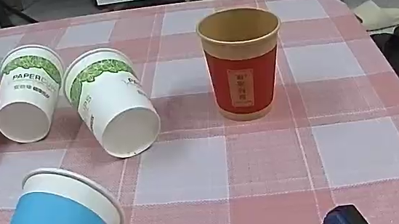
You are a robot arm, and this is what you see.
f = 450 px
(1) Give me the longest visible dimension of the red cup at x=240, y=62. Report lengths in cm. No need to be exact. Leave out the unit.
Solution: 10
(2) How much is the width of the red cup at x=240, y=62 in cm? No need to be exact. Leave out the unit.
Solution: 6
